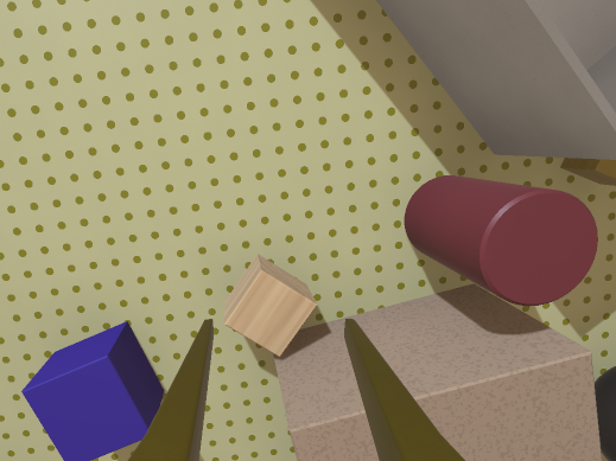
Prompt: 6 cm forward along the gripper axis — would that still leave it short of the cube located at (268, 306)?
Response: No

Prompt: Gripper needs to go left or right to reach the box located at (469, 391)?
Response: Right

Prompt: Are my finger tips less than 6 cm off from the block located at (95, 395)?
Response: No

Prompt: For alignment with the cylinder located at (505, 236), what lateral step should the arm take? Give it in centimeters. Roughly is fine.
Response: Right by 8 cm

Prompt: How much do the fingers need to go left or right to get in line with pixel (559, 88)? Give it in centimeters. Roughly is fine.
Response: Right by 10 cm

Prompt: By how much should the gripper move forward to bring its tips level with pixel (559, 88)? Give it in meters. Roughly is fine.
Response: 0.02 m

